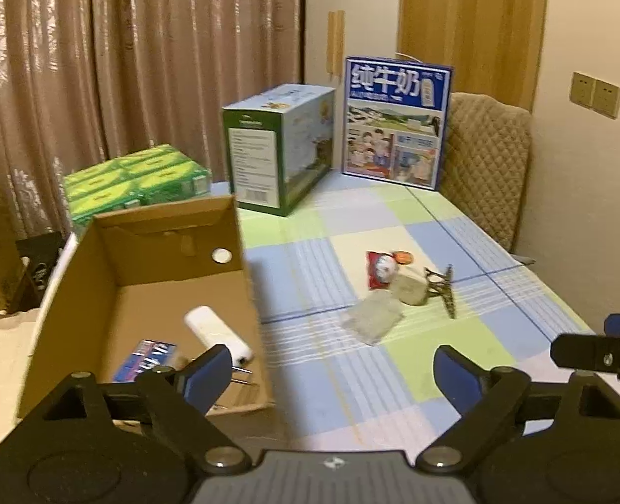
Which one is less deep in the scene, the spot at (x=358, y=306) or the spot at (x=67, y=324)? The spot at (x=67, y=324)
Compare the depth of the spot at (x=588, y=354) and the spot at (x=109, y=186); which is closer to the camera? The spot at (x=588, y=354)
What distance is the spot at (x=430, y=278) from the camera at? 21 in
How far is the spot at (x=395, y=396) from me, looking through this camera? 15 in
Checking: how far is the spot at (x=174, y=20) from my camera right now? 49 in
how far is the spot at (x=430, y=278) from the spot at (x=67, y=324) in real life 19 in
